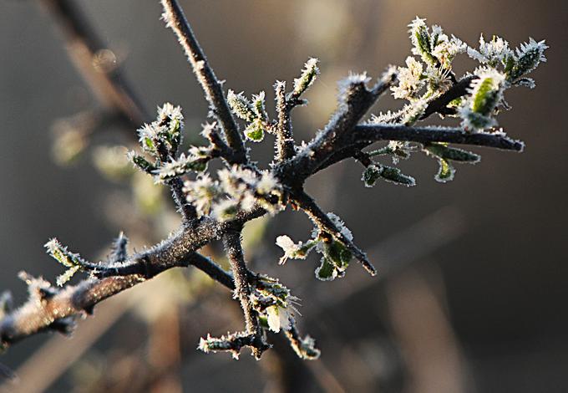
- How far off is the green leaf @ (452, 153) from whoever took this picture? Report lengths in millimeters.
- Roughly 159 millimeters from the viewpoint.
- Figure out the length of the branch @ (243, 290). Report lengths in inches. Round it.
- Best guess, 1 inch.
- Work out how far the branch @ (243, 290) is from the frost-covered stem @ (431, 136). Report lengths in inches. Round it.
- Around 2 inches, point to point.
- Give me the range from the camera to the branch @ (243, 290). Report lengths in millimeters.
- That's 168 millimeters.
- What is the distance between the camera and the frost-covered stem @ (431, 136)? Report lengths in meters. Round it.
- Around 0.16 meters.
